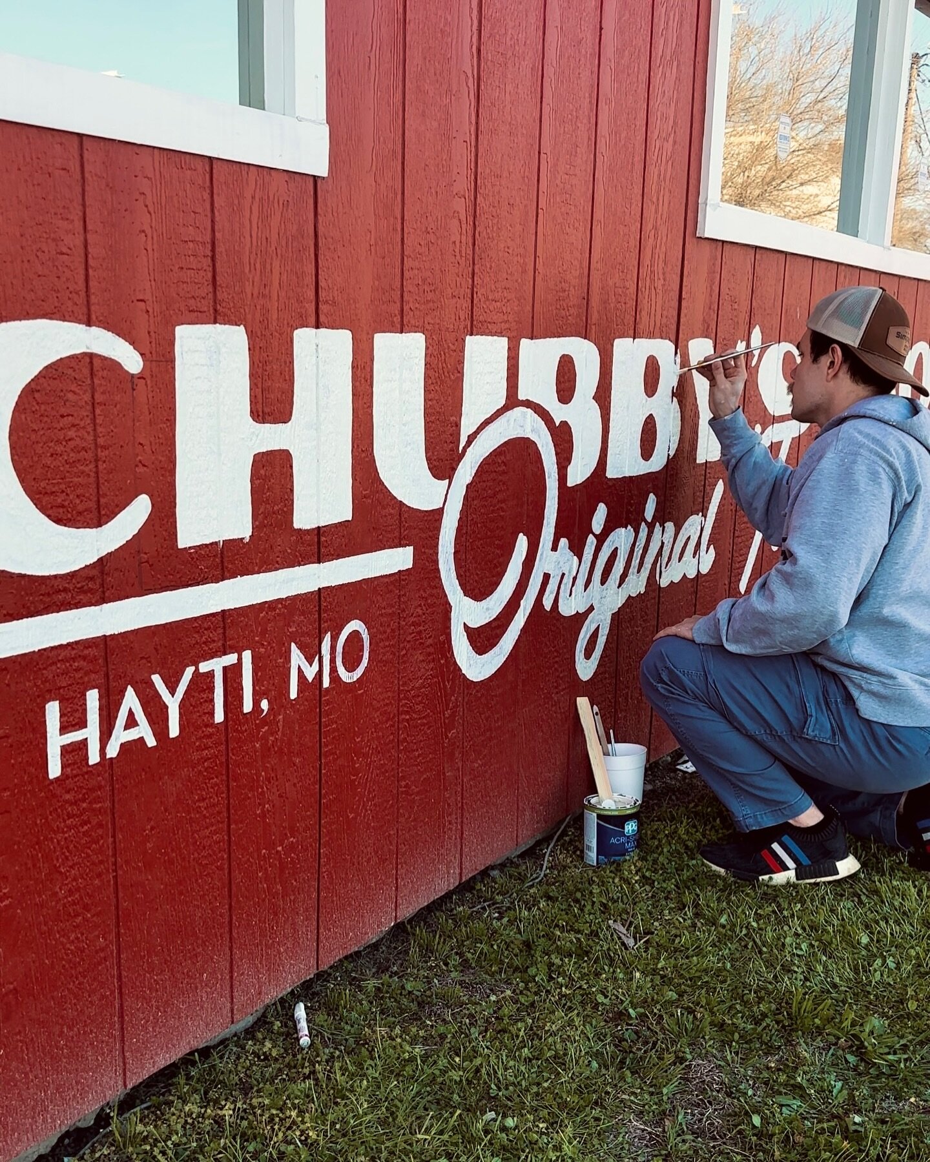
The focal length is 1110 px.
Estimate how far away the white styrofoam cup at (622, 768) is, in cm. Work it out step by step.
Edge pixels: (626, 743), (626, 796)
Physical span across the line of sight ~ 15.4 cm
Apparent span = 796 - 743 = 53 px
Depth = focal length * physical span / apparent span = 1110 * 15.4 / 53 = 322.5 cm
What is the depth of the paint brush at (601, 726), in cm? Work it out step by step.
Edge pixels: (593, 703), (607, 755)
Physical span across the line of sight ~ 16.0 cm
Apparent span = sqrt((607 - 593)**2 + (755 - 703)**2) = 54 px
Depth = focal length * physical span / apparent span = 1110 * 16.0 / 54 = 328.9 cm
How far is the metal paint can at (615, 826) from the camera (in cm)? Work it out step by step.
Edge pixels: (594, 795), (594, 866)
Physical span across the line of sight ~ 19.7 cm
Apparent span = 866 - 795 = 71 px
Depth = focal length * physical span / apparent span = 1110 * 19.7 / 71 = 308.0 cm
